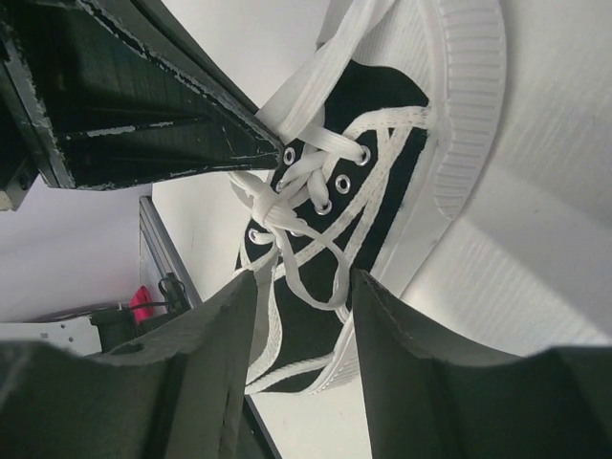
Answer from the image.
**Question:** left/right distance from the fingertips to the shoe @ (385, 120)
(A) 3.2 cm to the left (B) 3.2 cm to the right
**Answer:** (B) 3.2 cm to the right

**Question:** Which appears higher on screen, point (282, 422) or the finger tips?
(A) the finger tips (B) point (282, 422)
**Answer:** (A) the finger tips

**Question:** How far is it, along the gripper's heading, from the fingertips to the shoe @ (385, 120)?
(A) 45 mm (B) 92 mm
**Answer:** (A) 45 mm

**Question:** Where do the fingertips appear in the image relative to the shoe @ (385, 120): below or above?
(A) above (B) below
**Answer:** (B) below

